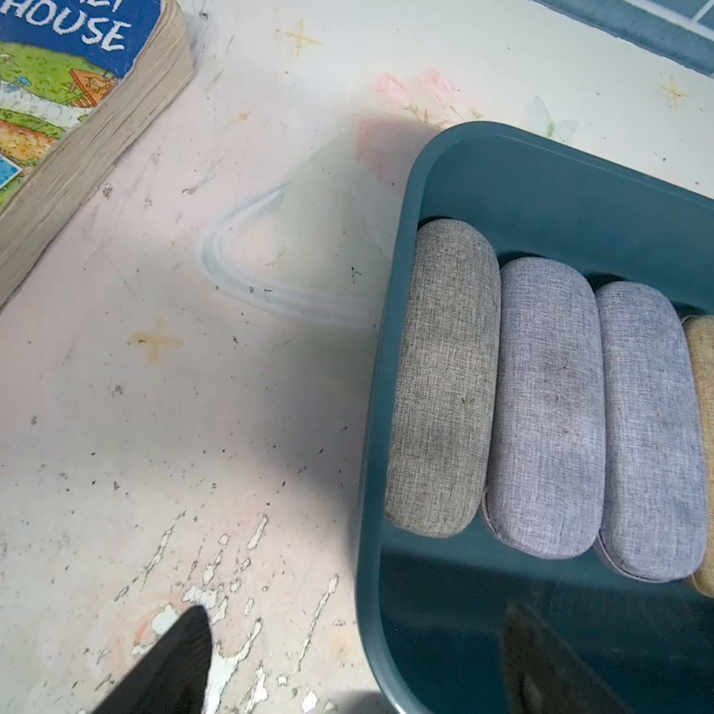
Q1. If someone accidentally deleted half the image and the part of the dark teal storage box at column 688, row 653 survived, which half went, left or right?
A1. left

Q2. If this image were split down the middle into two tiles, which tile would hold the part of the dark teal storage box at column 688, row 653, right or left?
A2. right

